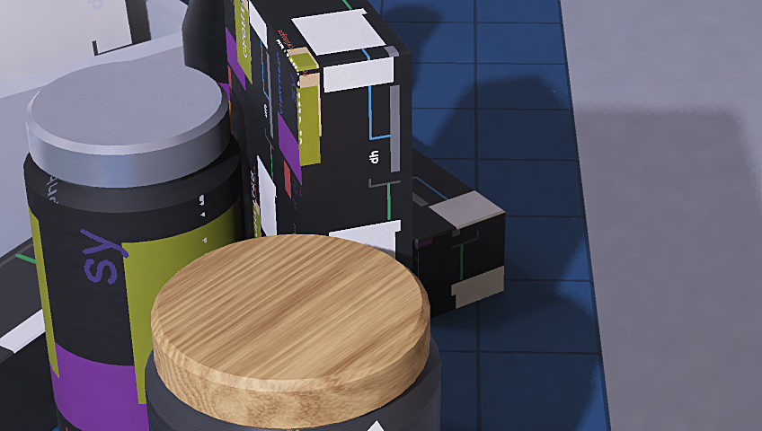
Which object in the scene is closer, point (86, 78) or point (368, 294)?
point (368, 294)

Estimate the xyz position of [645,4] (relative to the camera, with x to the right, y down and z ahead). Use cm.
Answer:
(41.6, -33.2, 265.6)

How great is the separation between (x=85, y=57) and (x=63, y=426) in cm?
22.3

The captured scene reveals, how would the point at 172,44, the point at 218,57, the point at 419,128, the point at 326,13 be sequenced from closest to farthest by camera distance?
1. the point at 326,13
2. the point at 218,57
3. the point at 172,44
4. the point at 419,128

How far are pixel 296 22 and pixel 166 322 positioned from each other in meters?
0.101

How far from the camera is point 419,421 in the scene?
1.402ft

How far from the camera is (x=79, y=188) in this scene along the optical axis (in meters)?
0.504

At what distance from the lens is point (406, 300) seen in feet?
1.425

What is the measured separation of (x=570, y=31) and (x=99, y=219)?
211.9cm

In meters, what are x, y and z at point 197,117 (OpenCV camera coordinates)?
(-0.055, -0.030, 0.509)

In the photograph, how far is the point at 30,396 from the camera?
597mm

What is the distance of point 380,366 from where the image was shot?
1.351 ft

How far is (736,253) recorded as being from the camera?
2.016 meters

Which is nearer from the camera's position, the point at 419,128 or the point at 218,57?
the point at 218,57

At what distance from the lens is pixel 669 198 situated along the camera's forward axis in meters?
2.130

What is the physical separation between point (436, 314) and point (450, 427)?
71 mm

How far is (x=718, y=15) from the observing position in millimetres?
2614
